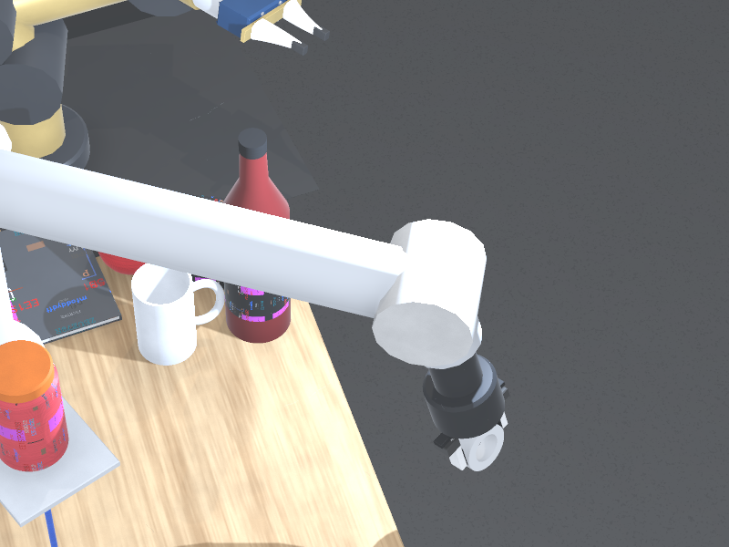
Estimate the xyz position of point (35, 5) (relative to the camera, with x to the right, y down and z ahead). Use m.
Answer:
(-0.381, -0.310, 2.186)

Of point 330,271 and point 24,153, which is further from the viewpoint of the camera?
point 24,153

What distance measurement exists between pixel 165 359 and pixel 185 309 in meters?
0.081

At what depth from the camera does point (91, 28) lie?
2.789 meters

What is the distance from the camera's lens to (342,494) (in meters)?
2.055

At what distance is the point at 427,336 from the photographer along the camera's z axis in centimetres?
175.7

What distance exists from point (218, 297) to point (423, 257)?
0.453 meters

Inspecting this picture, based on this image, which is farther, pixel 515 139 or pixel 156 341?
pixel 515 139

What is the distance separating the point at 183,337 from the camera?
2.137 metres

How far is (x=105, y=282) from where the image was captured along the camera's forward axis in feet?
7.308

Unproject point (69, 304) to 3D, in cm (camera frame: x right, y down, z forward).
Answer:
(-34.4, 3.6, 220.5)

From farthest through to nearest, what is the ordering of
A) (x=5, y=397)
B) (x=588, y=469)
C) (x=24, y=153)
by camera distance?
(x=588, y=469) > (x=24, y=153) > (x=5, y=397)

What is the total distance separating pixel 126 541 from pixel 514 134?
177.0cm

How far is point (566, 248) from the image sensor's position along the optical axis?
3421 millimetres

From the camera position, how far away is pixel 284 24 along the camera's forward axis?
3.788 metres

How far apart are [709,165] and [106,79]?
1480mm

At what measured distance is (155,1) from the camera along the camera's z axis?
7.585 ft
